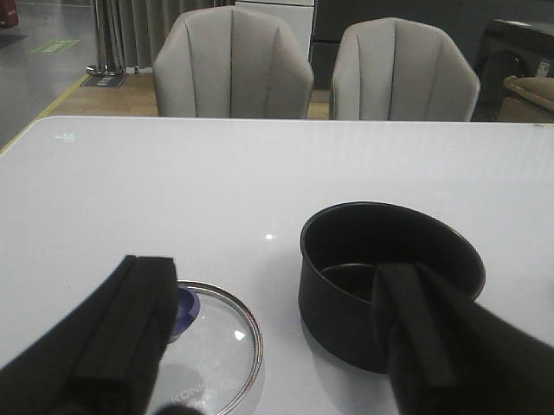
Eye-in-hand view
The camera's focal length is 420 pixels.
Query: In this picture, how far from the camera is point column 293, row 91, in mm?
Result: 1317 millimetres
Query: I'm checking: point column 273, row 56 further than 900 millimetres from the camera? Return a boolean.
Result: true
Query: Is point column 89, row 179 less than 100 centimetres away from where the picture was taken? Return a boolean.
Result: true
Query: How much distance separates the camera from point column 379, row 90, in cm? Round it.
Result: 140 centimetres
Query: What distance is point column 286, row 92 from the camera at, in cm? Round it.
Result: 133 centimetres
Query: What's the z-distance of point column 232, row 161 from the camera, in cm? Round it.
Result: 74 centimetres
